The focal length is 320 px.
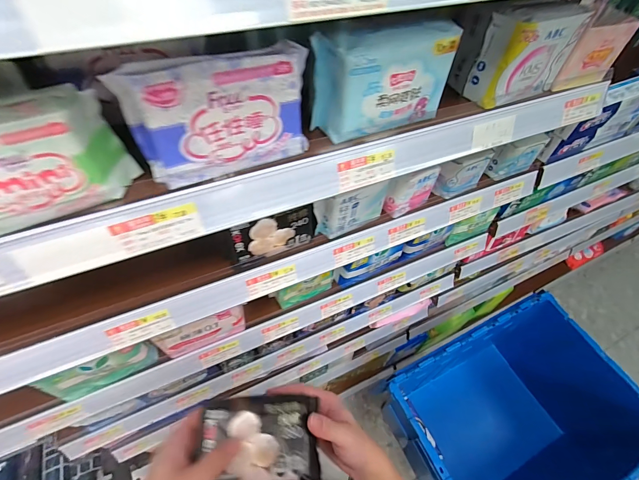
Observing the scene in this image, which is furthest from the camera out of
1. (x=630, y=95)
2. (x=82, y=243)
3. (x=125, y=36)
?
(x=630, y=95)

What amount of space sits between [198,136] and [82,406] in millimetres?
466

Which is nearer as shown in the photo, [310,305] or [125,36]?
[125,36]

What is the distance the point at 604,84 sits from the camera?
0.407 metres

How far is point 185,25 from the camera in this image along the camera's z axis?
15.4 cm

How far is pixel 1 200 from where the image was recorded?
197mm

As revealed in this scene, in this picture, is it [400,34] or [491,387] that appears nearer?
[400,34]

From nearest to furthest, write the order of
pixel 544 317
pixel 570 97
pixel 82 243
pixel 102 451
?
1. pixel 82 243
2. pixel 570 97
3. pixel 102 451
4. pixel 544 317

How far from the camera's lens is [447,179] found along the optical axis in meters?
0.450

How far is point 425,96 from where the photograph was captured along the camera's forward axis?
28.8 centimetres

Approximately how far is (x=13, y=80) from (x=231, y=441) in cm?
36.9

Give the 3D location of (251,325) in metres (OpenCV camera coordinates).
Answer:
(-0.112, 0.143, 0.525)

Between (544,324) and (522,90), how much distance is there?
946mm

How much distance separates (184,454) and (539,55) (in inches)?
21.62

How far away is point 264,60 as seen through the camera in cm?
21.4

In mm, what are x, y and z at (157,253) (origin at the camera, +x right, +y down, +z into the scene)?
(-202, 17, 396)

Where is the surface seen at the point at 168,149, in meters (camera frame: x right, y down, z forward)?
(-0.107, -0.064, 0.226)

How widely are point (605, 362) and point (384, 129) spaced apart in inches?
40.95

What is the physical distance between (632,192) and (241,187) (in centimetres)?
131.9

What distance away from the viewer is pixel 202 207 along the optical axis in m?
0.261

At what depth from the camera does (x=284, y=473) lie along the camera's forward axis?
341 mm

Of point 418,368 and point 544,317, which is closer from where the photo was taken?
point 418,368

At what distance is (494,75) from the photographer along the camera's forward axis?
1.064ft
